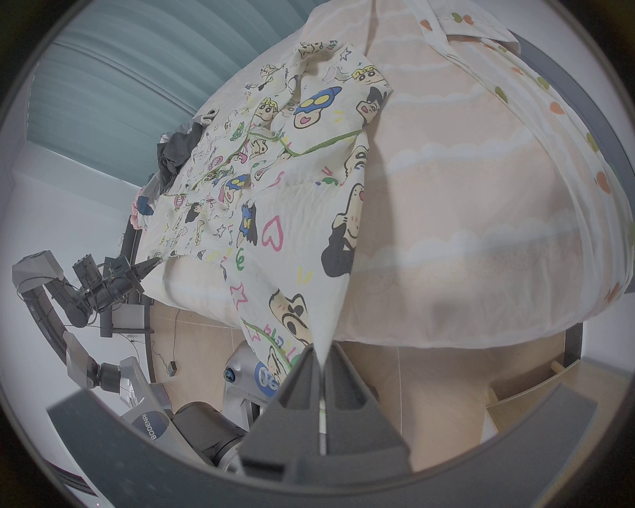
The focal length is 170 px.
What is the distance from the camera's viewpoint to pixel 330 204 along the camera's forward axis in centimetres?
10.3

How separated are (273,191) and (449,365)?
25.63 inches

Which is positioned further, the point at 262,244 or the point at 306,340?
the point at 262,244

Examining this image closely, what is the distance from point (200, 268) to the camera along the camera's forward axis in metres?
0.253

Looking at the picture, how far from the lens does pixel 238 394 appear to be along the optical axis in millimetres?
383

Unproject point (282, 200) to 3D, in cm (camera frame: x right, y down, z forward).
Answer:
(-2.4, -3.6, 11.1)

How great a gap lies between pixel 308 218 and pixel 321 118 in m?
0.101

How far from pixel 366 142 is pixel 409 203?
63 mm

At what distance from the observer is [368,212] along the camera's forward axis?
0.138 meters

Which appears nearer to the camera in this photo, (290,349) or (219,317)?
(290,349)

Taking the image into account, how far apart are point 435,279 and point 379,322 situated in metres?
0.054

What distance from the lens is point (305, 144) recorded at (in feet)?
0.433

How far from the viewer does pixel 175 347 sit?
3.878 ft

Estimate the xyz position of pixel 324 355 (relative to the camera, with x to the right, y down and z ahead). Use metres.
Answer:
(0.003, 0.045, 0.069)

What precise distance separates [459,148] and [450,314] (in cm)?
13.0

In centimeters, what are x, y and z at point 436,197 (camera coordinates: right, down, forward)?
(9.0, -4.2, 10.9)

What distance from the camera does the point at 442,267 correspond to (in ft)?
0.336

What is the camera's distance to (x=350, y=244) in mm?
88

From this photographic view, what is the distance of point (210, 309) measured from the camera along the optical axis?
0.239 meters

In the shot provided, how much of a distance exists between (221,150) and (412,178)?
362mm

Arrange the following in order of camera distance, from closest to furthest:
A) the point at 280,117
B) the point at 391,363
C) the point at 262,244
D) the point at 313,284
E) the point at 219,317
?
the point at 313,284, the point at 262,244, the point at 280,117, the point at 219,317, the point at 391,363

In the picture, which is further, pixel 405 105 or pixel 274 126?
pixel 274 126

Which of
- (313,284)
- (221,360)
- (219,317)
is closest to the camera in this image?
(313,284)
